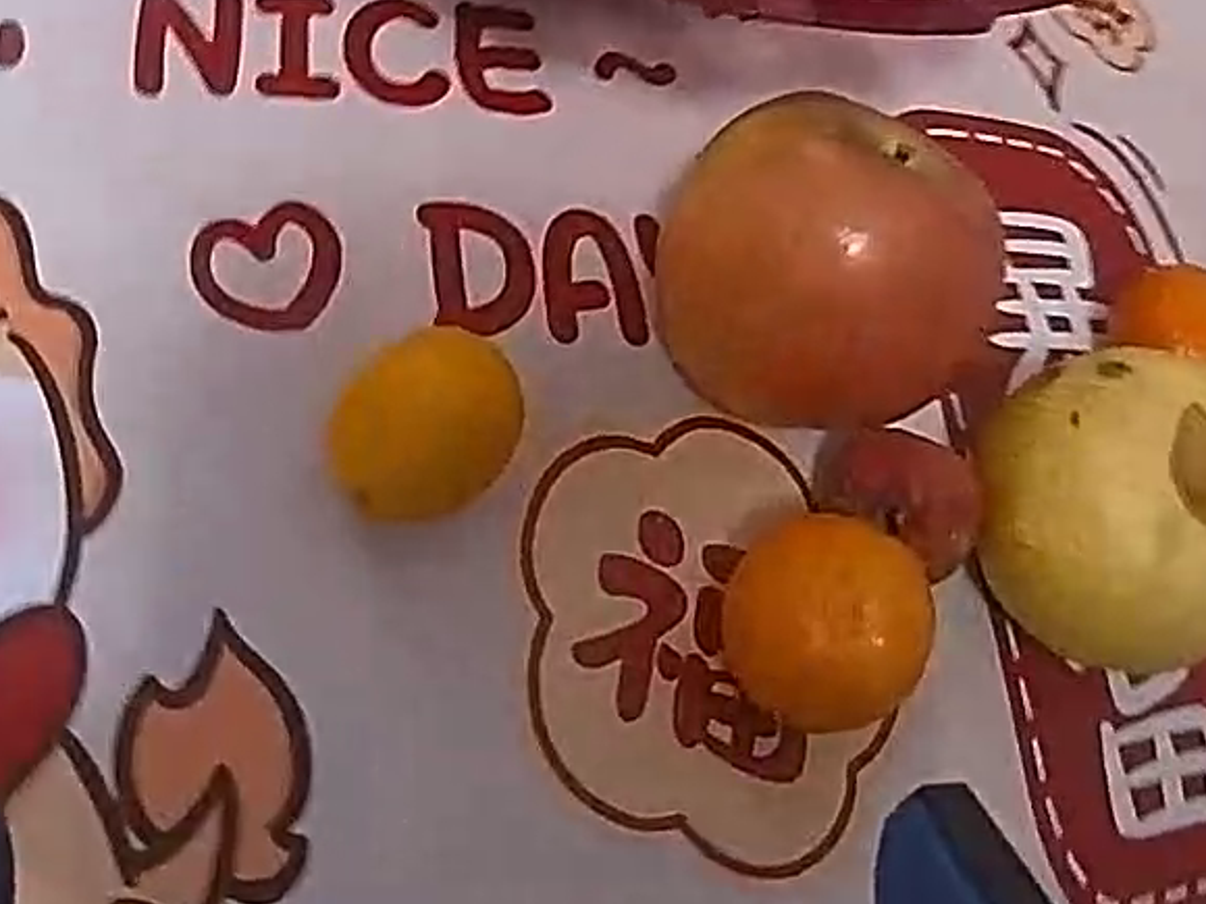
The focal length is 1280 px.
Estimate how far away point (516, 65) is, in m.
0.282
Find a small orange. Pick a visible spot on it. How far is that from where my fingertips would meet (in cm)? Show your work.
Where the fingertips would meet: at (426, 799), depth ≈ 13.1 cm
Small orange: at (824, 607), depth ≈ 21.5 cm
Ahead = object depth - fingertip depth = 21.5 - 13.1 = 8.4 cm
Right of the fingertips ≈ 6.9 cm
Down from the fingertips ≈ -1.0 cm
Straight-line distance = √(ahead² + right² + down²) = √(8.4² + 6.9² + (-1.0)²) = 10.9 cm
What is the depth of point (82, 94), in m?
0.253
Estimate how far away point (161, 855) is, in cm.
20.3
